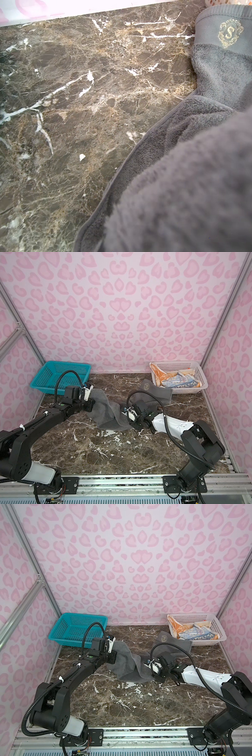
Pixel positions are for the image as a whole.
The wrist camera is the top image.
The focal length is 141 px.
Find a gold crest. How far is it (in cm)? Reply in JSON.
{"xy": [230, 32], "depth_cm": 29.1}
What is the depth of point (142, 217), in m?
0.067
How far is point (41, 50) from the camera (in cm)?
27.5
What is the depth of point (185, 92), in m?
0.291
